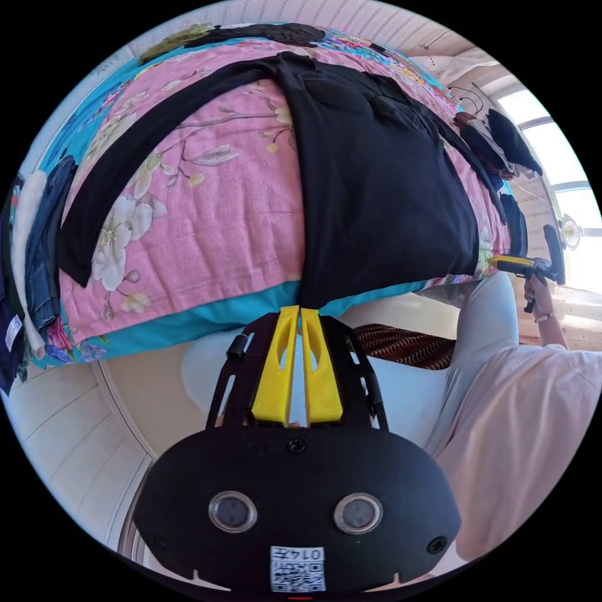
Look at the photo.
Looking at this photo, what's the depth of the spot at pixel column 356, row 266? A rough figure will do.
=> 22 centimeters
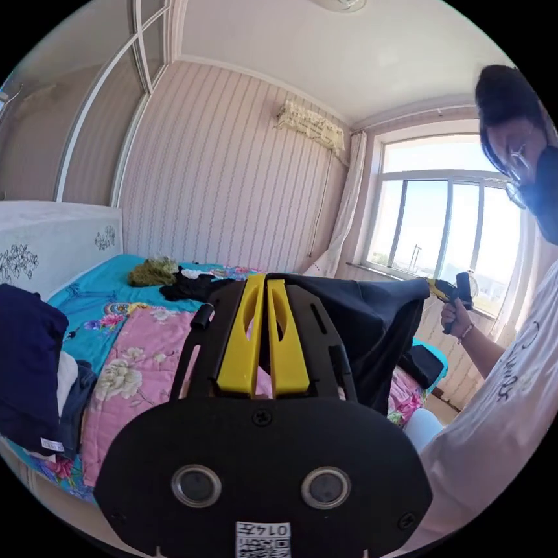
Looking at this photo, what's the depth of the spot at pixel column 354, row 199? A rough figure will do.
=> 233 centimeters
